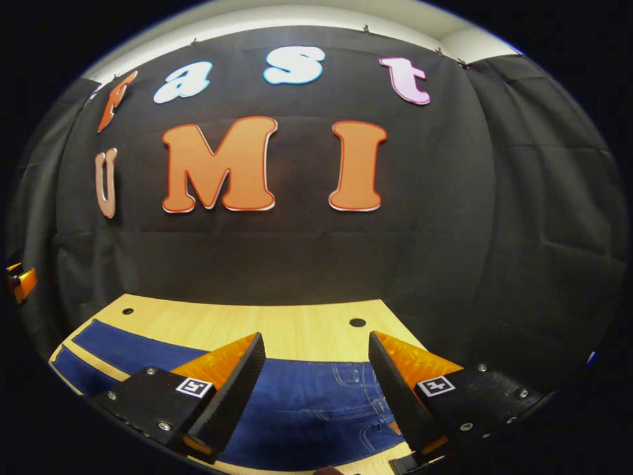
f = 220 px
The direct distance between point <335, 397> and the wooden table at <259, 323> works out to 371 mm.
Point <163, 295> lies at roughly 592 mm from the camera.
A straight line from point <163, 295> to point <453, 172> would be 1122 mm long.
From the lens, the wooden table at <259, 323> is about 593 mm away.
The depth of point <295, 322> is 611 mm.
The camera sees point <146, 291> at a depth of 570 mm.
